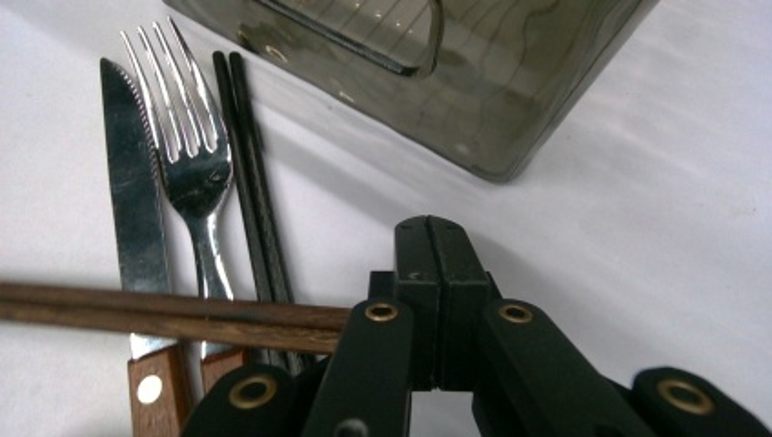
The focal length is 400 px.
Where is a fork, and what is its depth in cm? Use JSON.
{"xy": [193, 150], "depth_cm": 12.9}
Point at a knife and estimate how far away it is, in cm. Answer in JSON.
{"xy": [159, 386], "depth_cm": 9.9}
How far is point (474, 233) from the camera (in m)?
0.12
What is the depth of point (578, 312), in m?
0.12
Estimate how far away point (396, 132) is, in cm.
13.4
